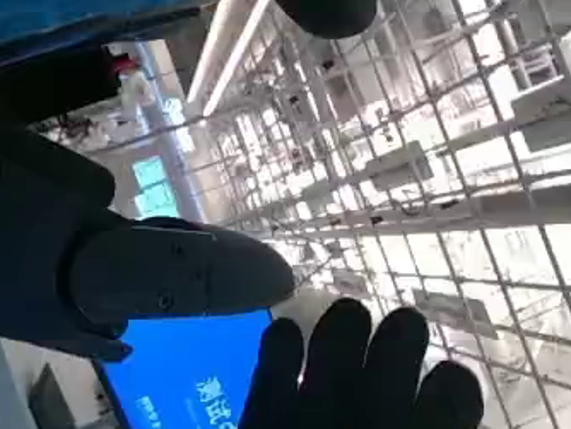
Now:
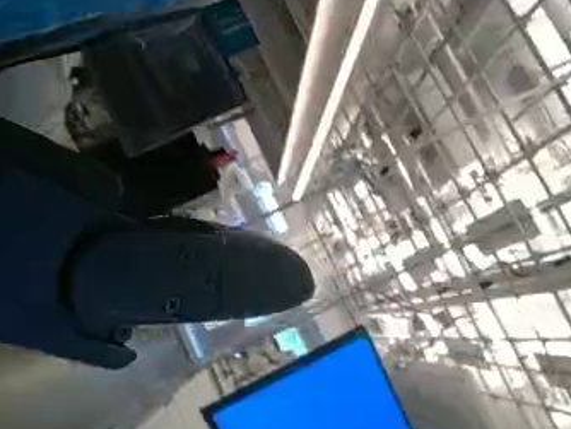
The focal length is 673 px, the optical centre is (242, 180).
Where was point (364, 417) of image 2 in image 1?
[240, 338]
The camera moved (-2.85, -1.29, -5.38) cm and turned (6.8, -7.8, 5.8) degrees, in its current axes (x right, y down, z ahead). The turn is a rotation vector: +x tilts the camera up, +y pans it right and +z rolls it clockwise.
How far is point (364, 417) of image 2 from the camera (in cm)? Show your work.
Match in image 1: (240, 338)
Lens distortion: small
Corrected for the turn = (240, 338) rotated by (-6.8, 7.8, -5.8) degrees = (355, 422)
Shift in x = 355 - 364 = -9 px, too small to triangulate
Estimated depth ≈ 129.5 cm
